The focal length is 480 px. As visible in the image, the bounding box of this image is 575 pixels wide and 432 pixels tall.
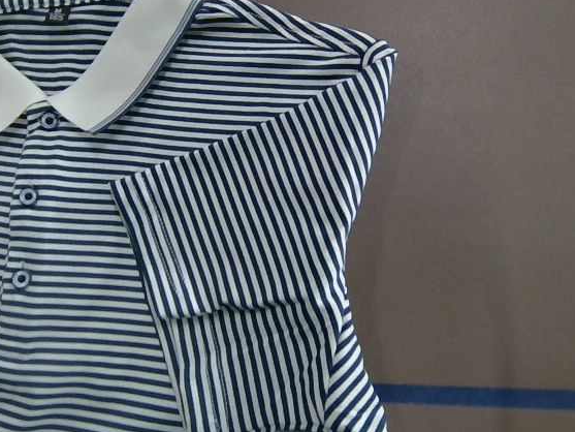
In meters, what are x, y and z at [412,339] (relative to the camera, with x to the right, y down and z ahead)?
(0.067, 0.066, 0.259)

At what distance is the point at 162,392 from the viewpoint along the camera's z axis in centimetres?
26.6

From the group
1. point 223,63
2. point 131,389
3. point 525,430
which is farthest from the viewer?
point 223,63

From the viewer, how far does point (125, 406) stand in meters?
0.266

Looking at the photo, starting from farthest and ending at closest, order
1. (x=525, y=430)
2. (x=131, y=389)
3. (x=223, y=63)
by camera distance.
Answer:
(x=223, y=63)
(x=131, y=389)
(x=525, y=430)

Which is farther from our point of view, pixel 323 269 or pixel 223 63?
pixel 223 63

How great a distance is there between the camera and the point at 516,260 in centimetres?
26.0

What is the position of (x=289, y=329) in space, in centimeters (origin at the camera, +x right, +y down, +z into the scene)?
(0.1, 6.1, 25.8)

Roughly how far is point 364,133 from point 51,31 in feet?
0.706

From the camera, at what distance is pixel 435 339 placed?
0.847 feet

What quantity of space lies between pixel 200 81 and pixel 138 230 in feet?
0.326

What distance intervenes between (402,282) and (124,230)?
0.536ft

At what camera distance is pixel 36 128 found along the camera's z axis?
0.295m

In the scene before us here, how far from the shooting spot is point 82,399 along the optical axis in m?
0.269

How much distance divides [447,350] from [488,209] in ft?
0.262

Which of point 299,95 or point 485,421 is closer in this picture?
point 485,421

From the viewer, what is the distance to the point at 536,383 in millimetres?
250

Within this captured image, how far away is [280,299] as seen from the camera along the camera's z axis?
10.03 inches

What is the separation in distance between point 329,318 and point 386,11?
18.7 cm

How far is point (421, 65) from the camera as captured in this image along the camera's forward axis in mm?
283

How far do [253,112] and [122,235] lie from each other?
0.352 feet

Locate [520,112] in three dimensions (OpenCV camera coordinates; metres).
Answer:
(0.132, -0.059, 0.272)

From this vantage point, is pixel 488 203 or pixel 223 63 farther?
pixel 223 63
